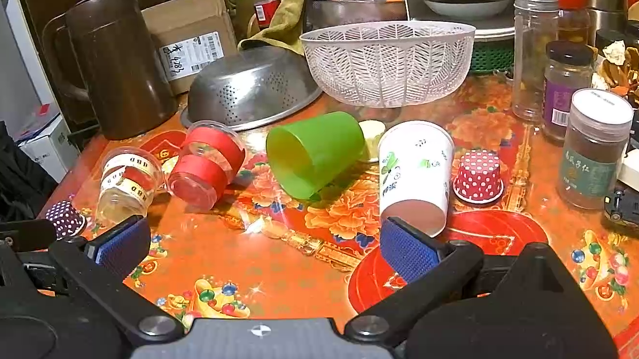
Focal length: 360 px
If you measured both the green cup at (309, 151) and the dark jug at (129, 90), which would turn out narrower?
Answer:
The green cup.
The dark jug at (129, 90) doesn't move. Which way, right or left, does the steel colander at (252, 88) need to travel in the image to reach it?
Answer:
Left.
Where the paper cup at (415, 151) is the reference, is the dark jug at (129, 90) right or left of it in the photo?
Answer:
Left.
Relative to the green cup at (309, 151), tell me if the dark jug at (129, 90) is right or left in the image.
Answer:
Left.
